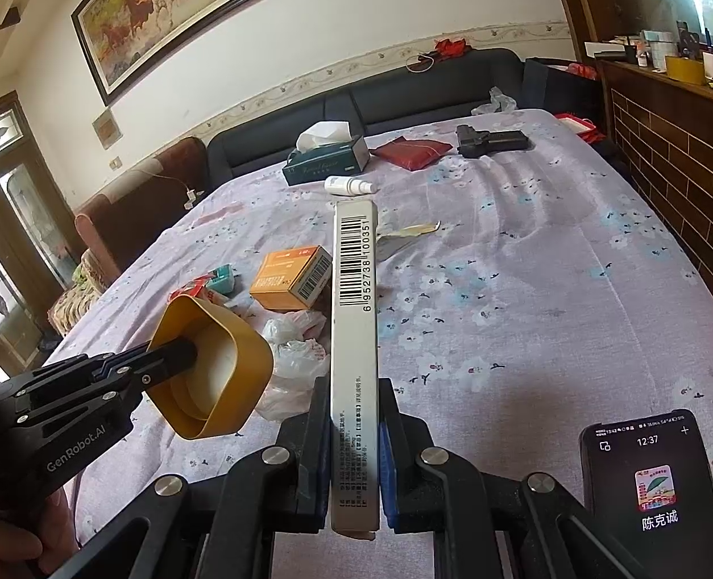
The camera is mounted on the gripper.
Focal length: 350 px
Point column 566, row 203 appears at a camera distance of 0.31 m.
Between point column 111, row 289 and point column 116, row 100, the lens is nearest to point column 111, row 289.
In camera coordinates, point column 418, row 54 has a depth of 1.46 m.
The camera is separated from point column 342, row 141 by 0.58 m.
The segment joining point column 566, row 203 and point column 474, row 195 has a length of 0.11 m.
